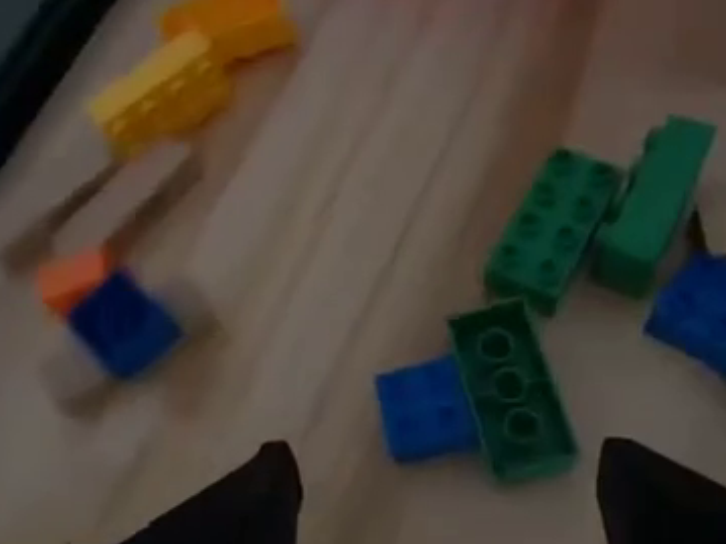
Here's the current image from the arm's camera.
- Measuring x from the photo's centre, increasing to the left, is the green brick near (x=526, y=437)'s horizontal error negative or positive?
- negative
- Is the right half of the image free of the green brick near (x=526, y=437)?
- no
